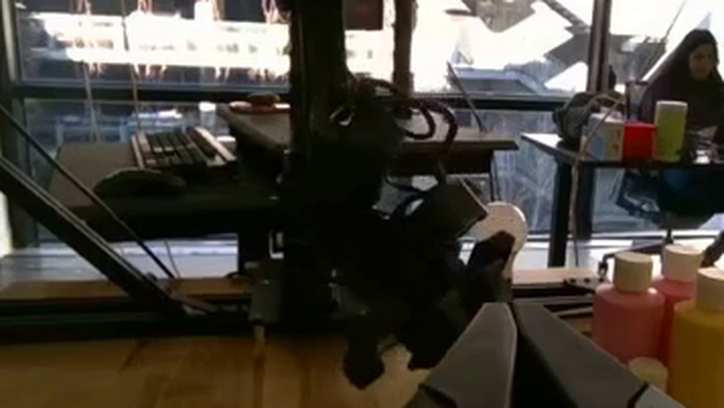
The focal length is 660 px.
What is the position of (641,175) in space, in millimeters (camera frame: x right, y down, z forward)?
(1304, -134, 2908)

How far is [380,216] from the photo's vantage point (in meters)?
0.482

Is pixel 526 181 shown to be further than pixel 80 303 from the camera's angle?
Yes

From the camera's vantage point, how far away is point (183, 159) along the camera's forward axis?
1.174 metres

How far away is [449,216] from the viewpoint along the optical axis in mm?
446

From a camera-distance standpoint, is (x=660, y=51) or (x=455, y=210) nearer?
(x=455, y=210)

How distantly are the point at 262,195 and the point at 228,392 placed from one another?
1.676 ft

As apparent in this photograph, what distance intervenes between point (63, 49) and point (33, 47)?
14.1 centimetres

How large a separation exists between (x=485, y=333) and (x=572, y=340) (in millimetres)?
12

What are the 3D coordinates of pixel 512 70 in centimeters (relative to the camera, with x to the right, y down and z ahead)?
(83.9, -74.4, 357.5)

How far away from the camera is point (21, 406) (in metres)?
0.585

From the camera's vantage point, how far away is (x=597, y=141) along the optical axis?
233.9 centimetres

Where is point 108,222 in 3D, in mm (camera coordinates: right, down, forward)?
(-332, 25, 931)

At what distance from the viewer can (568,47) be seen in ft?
11.667

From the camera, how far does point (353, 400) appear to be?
1.922 feet

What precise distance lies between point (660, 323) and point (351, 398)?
0.922 ft

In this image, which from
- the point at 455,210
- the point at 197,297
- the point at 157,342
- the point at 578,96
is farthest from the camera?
the point at 578,96

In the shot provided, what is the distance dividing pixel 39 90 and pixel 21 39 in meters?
0.254

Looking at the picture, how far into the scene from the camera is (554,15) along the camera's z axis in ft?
11.551

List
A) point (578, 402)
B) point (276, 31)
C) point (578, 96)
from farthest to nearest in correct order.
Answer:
1. point (276, 31)
2. point (578, 96)
3. point (578, 402)

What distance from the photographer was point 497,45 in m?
3.550

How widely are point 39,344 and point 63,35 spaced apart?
3.186 metres

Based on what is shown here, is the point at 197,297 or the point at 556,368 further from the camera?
the point at 197,297
